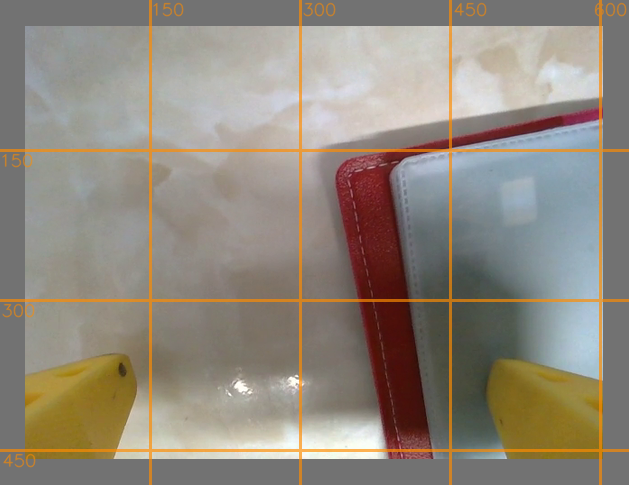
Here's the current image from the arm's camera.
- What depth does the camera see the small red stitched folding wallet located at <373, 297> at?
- 0.096 m.
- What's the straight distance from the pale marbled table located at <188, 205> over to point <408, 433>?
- 0.091 m.
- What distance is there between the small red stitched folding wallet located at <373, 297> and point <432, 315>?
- 0.016 m.
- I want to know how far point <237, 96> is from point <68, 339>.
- 0.084 m.
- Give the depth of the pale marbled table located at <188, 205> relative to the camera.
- 0.096 m.
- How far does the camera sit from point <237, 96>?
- 0.092 m.
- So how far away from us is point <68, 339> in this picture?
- 0.102 m.
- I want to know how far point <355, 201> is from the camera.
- 0.094 m.
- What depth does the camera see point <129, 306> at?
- 0.101 m.
